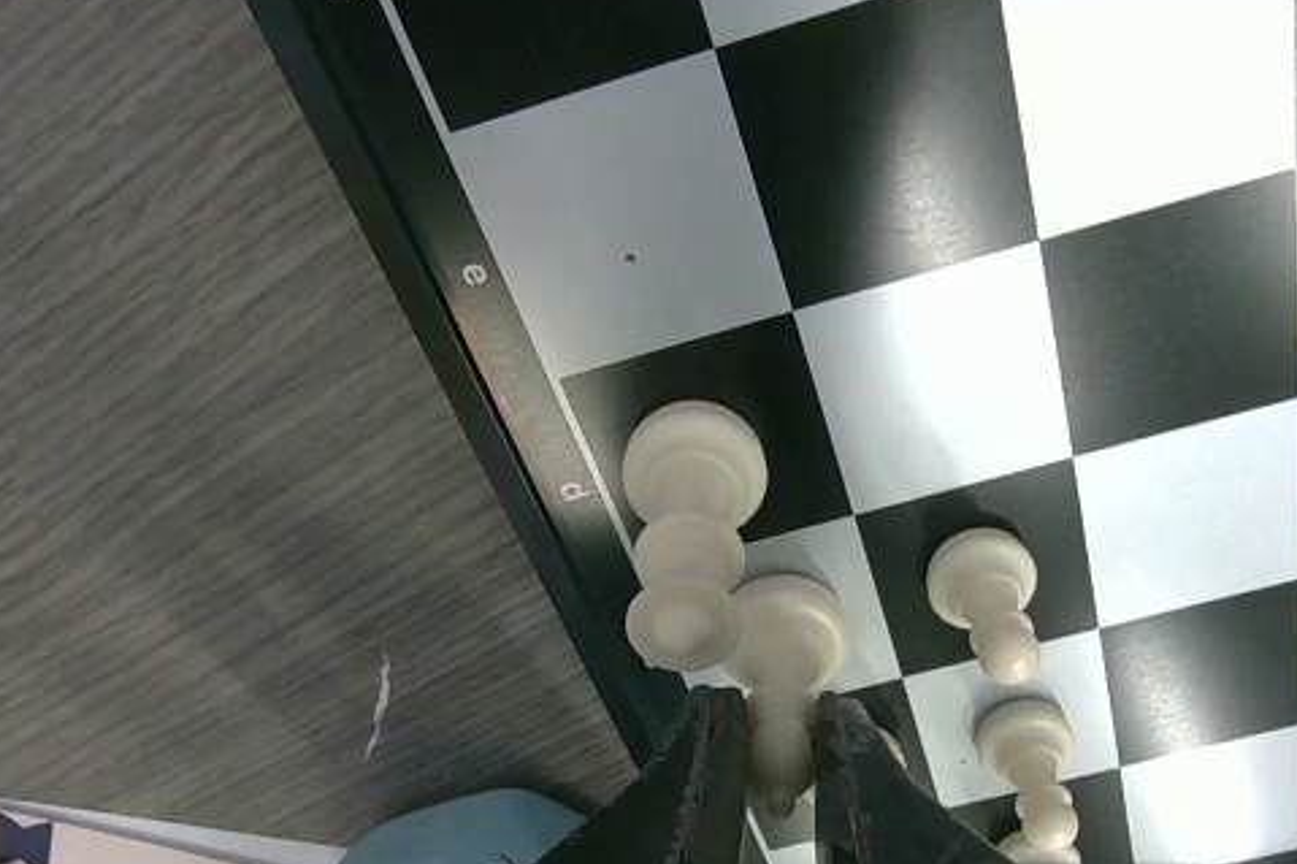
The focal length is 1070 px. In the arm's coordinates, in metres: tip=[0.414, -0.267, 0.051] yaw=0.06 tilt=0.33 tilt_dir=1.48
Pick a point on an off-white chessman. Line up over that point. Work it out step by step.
Off-white chessman: pixel (792, 648)
Where the gripper would land: (777, 669)
Gap right in the picture ≈ 0.002 m
Gap up in the picture ≈ 0.004 m
Picture right, in the arm's axes = (cos(yaw), sin(yaw)) = (cos(0.06), sin(0.06)) = (0.998, 0.060)
Picture up, in the arm's axes = (-sin(yaw), cos(yaw)) = (-0.060, 0.998)
Move = gap right × picture right + gap up × picture up = 0.002 × (0.998, 0.060) + 0.004 × (-0.060, 0.998) = (0.002, 0.004) m
Target = tip + move = (0.414, -0.267) + (0.002, 0.004) = (0.416, -0.263) m
Distance to move = √(0.002² + 0.004²) = 0.004 m
Already lined up (within 0.02 m)? 0.004 < 0.02, so yes
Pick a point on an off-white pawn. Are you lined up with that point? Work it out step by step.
Off-white pawn: pixel (697, 459)
Where the gripper would land: (777, 669)
Gap right in the picture ≈ -0.010 m
Gap up in the picture ≈ 0.035 m
Picture right, in the arm's axes = (cos(yaw), sin(yaw)) = (cos(0.06), sin(0.06)) = (0.998, 0.060)
Picture up, in the arm's axes = (-sin(yaw), cos(yaw)) = (-0.060, 0.998)
Move = gap right × picture right + gap up × picture up = -0.010 × (0.998, 0.060) + 0.035 × (-0.060, 0.998) = (-0.012, 0.034) m
Target = tip + move = (0.414, -0.267) + (-0.012, 0.034) = (0.402, -0.233) m
Distance to move = √((-0.012)² + 0.034²) = 0.036 m
Lined up (within 0.02 m)? 0.036 ≥ 0.02, so no
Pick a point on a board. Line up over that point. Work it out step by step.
Board: pixel (1208, 255)
Where the gripper would land: (777, 669)
Gap right in the picture ≈ 0.055 m
Gap up in the picture ≈ 0.058 m
Picture right, in the arm's axes = (cos(yaw), sin(yaw)) = (cos(0.06), sin(0.06)) = (0.998, 0.060)
Picture up, in the arm's axes = (-sin(yaw), cos(yaw)) = (-0.060, 0.998)
Move = gap right × picture right + gap up × picture up = 0.055 × (0.998, 0.060) + 0.058 × (-0.060, 0.998) = (0.051, 0.061) m
Target = tip + move = (0.414, -0.267) + (0.051, 0.061) = (0.465, -0.206) m
Distance to move = √(0.051² + 0.061²) = 0.080 m
Already lined up (within 0.02 m)? 0.080 ≥ 0.02, so no
